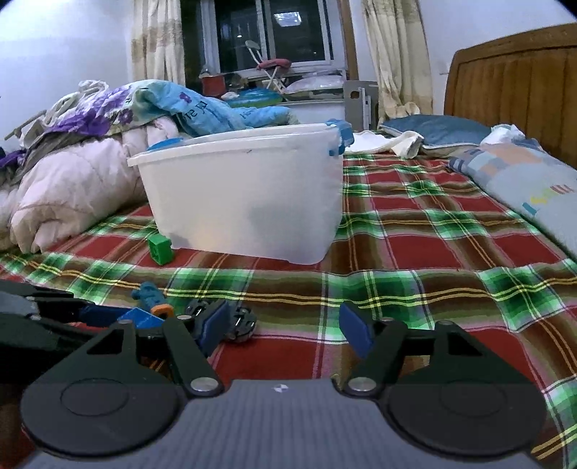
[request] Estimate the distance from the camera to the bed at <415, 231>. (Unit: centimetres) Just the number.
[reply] 33
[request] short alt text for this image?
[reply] Robot gripper facing a white bin on a bed
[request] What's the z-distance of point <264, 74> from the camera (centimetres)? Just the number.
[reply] 230
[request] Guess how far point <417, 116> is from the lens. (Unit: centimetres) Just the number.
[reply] 107
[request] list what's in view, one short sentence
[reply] A white plastic bin, a green block, some small blue and orange pieces, a striped bedspread, pillows, piled bedding, a wooden headboard, curtains, a window and black gripper fingers.
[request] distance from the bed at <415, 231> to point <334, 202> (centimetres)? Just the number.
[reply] 12
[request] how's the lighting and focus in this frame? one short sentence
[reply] The room is evenly lit and the image is mostly sharp, with the window dark.
